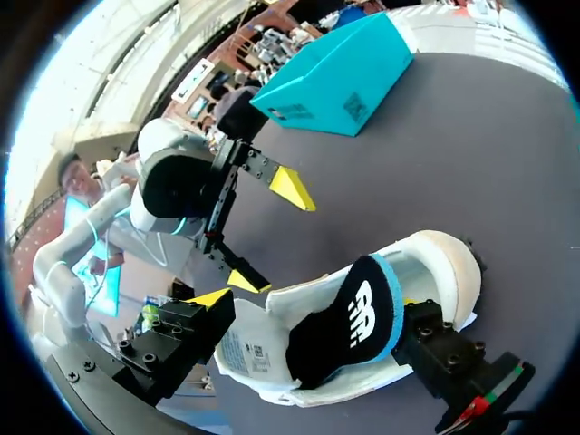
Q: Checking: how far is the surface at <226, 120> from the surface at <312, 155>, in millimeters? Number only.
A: 1405
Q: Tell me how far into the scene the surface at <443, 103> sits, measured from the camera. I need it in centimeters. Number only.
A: 19.2
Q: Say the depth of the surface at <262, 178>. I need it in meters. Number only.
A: 0.152
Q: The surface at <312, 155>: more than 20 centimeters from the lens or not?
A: yes
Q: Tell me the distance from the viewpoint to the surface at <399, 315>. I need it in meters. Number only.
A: 0.065
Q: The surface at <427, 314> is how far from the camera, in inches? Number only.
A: 2.5
